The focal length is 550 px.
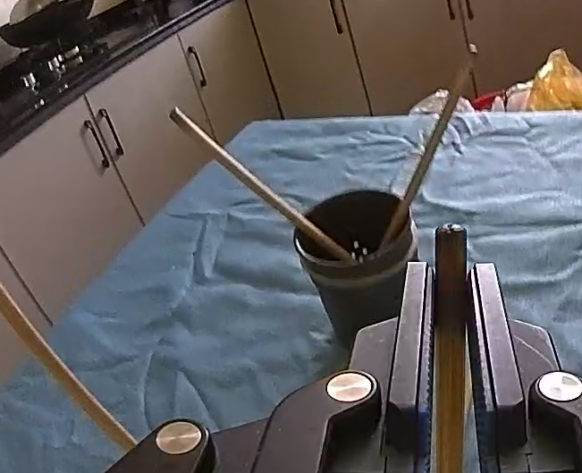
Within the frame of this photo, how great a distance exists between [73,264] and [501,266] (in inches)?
43.30

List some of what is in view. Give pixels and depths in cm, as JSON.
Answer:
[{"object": "dark cup", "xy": [358, 271], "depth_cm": 34.7}]

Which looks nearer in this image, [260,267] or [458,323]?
[458,323]

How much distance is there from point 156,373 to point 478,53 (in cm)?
138.7

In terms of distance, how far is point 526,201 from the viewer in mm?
478

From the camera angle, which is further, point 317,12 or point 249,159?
point 317,12

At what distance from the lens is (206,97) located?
1.644 metres

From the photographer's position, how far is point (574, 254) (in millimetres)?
406

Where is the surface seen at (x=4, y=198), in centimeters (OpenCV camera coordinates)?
(-63.7, -5.0, 109.0)

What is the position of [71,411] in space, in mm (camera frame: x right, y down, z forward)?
(-202, 159, 447)

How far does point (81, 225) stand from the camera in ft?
4.212

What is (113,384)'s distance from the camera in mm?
463

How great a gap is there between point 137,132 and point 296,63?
0.665 m

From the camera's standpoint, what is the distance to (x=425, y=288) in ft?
0.363

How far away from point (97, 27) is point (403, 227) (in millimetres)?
1512

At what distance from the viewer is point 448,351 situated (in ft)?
0.353

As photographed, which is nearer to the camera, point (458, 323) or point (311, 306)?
point (458, 323)

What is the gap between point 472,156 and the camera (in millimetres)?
571
